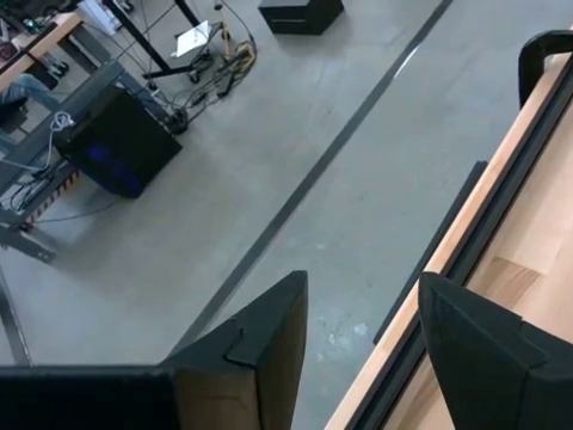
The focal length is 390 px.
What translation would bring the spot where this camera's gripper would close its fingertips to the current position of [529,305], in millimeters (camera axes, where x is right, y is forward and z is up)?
(174, 182, -53)

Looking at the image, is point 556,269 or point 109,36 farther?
point 109,36

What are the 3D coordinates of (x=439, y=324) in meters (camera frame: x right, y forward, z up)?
(0.036, 0.086, -0.025)

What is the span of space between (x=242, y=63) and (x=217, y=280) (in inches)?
65.75

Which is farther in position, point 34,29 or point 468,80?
point 34,29

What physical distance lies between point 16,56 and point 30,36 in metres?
0.193

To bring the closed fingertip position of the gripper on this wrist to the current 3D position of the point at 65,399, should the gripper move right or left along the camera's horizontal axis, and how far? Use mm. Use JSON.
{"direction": "left", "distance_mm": 43}

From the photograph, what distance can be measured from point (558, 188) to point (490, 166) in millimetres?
64

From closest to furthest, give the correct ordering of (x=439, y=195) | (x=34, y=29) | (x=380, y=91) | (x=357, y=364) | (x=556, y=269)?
(x=556, y=269) → (x=357, y=364) → (x=439, y=195) → (x=380, y=91) → (x=34, y=29)

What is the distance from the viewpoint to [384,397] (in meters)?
0.299

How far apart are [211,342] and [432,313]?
0.053 m

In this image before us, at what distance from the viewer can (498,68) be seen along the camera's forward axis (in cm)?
155.5

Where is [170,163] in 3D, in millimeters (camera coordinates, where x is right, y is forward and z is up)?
(-707, 2473, 320)

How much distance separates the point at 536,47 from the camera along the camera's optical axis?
395 millimetres

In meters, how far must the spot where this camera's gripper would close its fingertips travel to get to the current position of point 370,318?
1.205

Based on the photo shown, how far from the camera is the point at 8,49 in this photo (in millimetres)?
2203

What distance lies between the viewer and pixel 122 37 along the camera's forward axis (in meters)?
3.299

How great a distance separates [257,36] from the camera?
2.874m

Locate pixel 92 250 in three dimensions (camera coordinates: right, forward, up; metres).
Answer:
(-1.108, 2.347, -0.204)

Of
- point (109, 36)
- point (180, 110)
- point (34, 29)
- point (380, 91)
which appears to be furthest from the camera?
point (109, 36)

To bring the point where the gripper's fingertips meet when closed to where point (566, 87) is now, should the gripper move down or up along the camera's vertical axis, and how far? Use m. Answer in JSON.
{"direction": "up", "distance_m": 0.155}

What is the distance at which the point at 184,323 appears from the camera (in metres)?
1.655

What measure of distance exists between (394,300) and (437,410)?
98.7 centimetres

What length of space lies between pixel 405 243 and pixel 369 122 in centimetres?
69.4

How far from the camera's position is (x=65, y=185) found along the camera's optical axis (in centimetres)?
248.6

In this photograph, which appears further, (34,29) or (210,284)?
(34,29)

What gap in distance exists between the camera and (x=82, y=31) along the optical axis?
2210mm
